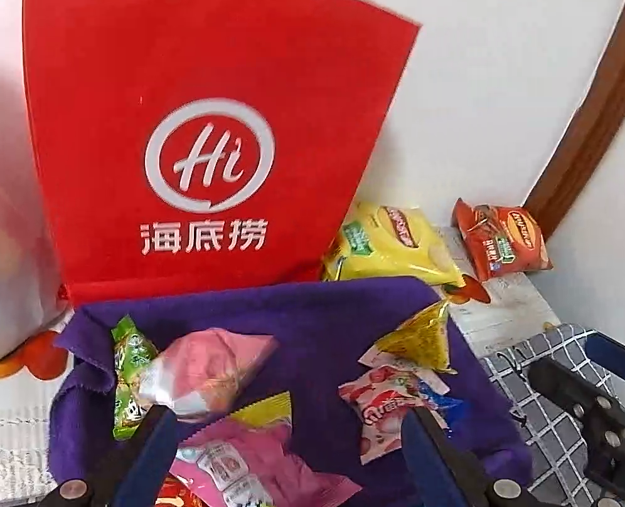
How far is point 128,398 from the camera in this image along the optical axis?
0.735 ft

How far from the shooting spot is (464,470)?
0.075m

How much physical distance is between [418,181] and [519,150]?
7.64 inches

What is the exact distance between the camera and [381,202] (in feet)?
1.611

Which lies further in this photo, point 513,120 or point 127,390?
point 513,120

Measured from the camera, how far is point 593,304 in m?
0.534

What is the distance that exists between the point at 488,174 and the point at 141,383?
20.82 inches

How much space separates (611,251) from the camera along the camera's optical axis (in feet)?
1.645

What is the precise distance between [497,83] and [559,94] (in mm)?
150

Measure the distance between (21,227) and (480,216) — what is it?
542mm

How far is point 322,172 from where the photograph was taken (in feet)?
0.899

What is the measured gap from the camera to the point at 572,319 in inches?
22.49

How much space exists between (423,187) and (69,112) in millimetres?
429

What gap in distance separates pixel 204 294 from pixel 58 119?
0.589 ft

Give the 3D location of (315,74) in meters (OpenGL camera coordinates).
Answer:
(0.003, 0.110, -0.219)

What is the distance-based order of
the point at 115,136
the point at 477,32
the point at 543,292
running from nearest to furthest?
the point at 115,136 < the point at 477,32 < the point at 543,292

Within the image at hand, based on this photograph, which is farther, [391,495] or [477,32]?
[477,32]

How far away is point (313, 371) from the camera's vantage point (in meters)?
0.311

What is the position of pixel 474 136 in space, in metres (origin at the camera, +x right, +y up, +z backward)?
(0.215, 0.161, -0.469)

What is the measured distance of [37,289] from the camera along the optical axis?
0.255 meters

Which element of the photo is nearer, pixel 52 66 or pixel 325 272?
pixel 52 66

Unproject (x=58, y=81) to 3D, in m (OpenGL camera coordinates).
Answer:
(-0.133, 0.100, -0.161)

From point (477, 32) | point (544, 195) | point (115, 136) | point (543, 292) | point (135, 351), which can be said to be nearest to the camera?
point (115, 136)
